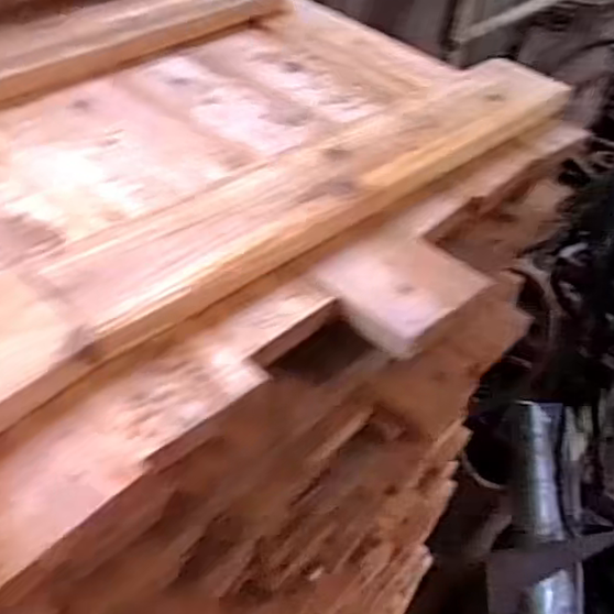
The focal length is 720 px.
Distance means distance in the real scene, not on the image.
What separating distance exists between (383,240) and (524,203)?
0.767ft

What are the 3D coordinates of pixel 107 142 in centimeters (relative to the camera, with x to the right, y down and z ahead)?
(-14.8, -12.3, 54.8)

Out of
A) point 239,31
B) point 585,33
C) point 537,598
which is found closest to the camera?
point 239,31

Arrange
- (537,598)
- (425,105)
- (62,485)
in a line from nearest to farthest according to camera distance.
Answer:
1. (62,485)
2. (425,105)
3. (537,598)

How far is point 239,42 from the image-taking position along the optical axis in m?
0.703

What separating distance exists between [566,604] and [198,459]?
1748mm

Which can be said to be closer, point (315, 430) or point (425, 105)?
point (315, 430)

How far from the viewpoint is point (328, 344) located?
43.7 centimetres

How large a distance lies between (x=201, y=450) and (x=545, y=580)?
5.533ft

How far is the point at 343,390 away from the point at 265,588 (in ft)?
0.677

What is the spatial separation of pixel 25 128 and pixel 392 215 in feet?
0.932

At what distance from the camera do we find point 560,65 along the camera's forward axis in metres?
2.217

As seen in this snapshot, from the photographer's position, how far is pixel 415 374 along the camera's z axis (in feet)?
1.742

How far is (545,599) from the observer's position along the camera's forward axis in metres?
1.803

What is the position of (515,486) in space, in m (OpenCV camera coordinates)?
(0.575, 0.495, 1.941)

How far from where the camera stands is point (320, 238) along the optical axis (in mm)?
471

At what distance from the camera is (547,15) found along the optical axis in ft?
7.319

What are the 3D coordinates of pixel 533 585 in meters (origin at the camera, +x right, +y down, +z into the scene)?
(0.579, 0.713, 1.798)

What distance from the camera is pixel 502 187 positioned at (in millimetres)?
562

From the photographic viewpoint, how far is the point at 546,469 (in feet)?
5.982

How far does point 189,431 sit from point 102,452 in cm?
4.1

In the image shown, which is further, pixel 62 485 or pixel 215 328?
pixel 215 328
